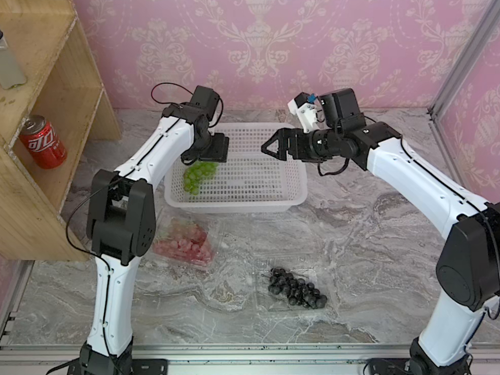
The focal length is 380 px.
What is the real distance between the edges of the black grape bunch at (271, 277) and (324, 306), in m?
0.13
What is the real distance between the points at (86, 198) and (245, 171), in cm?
44.1
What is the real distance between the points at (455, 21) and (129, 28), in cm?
88.3
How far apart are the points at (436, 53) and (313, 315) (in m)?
0.81
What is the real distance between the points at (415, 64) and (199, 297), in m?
0.89
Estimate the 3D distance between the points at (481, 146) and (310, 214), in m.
0.53
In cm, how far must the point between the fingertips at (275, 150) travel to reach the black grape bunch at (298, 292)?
31.8
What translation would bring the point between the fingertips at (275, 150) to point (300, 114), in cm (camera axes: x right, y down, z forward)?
4.8, -7.7, -6.0
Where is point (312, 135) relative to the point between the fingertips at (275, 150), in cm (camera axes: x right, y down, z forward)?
6.6, -3.2, -9.7
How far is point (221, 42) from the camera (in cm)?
106.3
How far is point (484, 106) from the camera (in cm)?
104.4
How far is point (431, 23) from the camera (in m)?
1.01
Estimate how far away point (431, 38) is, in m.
1.05
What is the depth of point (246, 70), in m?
1.14
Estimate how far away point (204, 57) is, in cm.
109.9
